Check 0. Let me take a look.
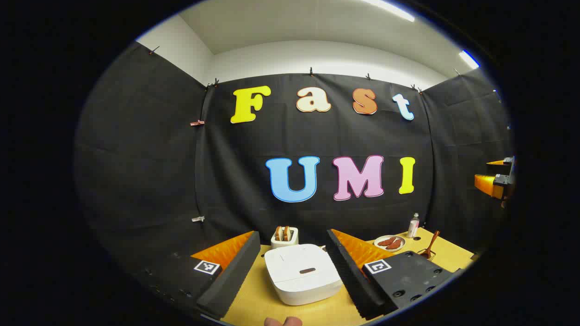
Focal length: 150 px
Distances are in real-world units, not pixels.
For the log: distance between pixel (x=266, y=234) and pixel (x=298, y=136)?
Best guess: 76.3 centimeters.

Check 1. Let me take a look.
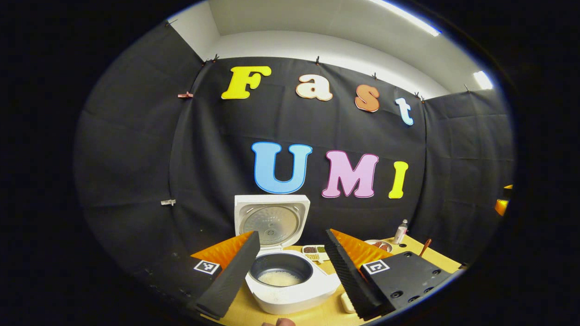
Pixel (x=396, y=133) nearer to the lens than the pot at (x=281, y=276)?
No

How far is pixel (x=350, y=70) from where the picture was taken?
Its depth is about 86.9 centimeters.

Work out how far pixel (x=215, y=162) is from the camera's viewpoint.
I'd estimate 76.4 centimeters.

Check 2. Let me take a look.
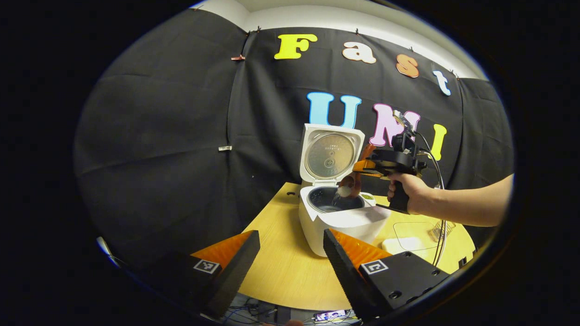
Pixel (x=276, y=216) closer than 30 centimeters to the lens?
No

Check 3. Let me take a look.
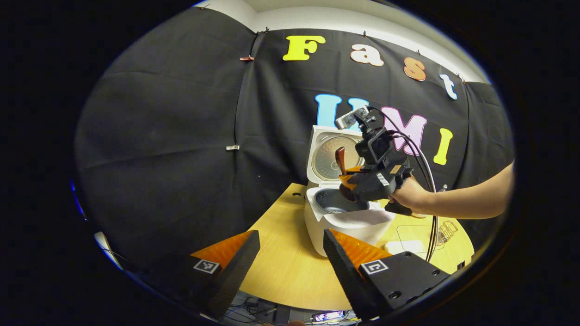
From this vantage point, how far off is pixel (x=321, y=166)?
Looks like 55.0 centimeters.

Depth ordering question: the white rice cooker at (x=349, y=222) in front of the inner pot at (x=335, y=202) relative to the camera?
Yes

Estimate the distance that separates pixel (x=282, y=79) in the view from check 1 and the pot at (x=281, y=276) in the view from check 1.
About 117.0 centimeters, straight-line.

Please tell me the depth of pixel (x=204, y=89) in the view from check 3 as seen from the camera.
It's roughly 58.6 centimeters from the lens.

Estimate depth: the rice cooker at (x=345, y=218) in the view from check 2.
Its depth is about 32.9 centimeters.

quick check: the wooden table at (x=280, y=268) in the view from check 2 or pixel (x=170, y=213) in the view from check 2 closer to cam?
The wooden table at (x=280, y=268) in the view from check 2 is closest.

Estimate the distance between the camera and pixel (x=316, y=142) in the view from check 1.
That's 82.4 centimeters.

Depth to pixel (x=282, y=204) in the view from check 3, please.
Approximately 70.6 centimeters.

